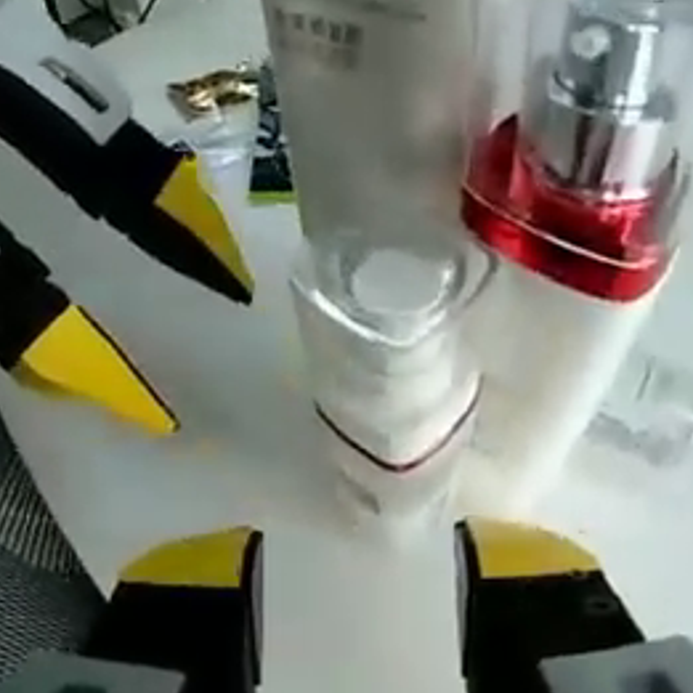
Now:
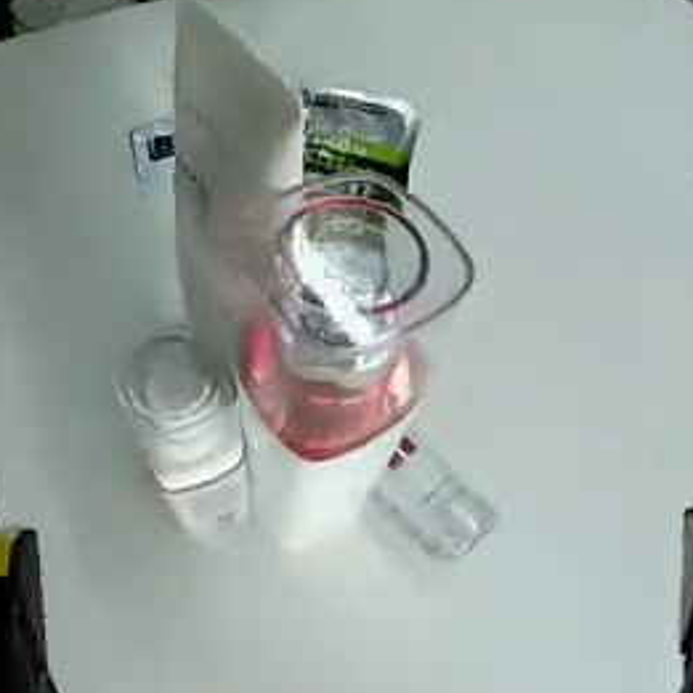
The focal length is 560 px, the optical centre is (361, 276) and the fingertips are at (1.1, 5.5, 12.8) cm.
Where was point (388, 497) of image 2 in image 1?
[606, 409]
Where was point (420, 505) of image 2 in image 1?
[636, 408]
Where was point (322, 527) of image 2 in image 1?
[557, 465]
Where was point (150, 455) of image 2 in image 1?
[360, 423]
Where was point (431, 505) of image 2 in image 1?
[644, 405]
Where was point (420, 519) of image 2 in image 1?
[642, 420]
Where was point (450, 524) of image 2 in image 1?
[670, 418]
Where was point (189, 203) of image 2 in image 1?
[320, 64]
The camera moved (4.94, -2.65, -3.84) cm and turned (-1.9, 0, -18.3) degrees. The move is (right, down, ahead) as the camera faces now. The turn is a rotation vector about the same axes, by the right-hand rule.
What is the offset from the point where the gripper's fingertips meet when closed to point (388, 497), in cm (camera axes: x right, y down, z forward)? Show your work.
Same point in image 1: (606, 409)
Lens distortion: large, but it has little effect on this depth
With the camera's turn undone = (606, 409) rotated by (1.9, 0, 18.3) degrees = (553, 459)
Disparity in x = 553 - 388 = 165 px
Pixels from centre = 553 - 361 = 192 px
Depth = (focal length * move right - pixels from centre * move ahead) / disparity = (560 * 4.94 - 192 * (-3.84)) / 165 = (2766.4 - (-737.28)) / 165 = 3503.68 / 165 = 21.2 cm
Right of the camera: about 1.1 cm
Down from the camera: about 8.9 cm
From the fingertips = (right, down, depth) - fingertips = (1.1, 8.9, 21.2) - (1.1, 5.5, 12.8) = (0.0, 3.4, 8.4) cm
Would the fingertips close on that exact spot? no
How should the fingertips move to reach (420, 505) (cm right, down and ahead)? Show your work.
Same point in image 1: (636, 408)
Lens distortion: too large to triangulate
Estimated depth: about 20.8 cm
Right of the camera: about 2.3 cm
Down from the camera: about 9.1 cm
From the fingertips = (right, down, depth) - fingertips = (2.3, 9.1, 20.8) - (1.1, 5.5, 12.8) = (1.2, 3.6, 8.0) cm
Would the fingertips close on that exact spot? no
